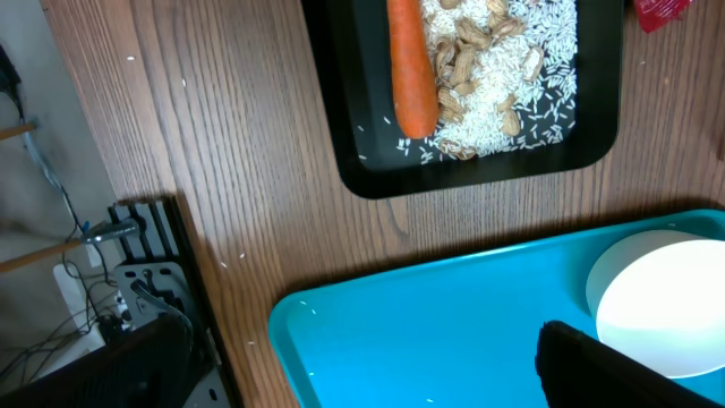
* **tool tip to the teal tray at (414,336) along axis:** 191 mm
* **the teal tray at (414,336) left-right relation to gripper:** right
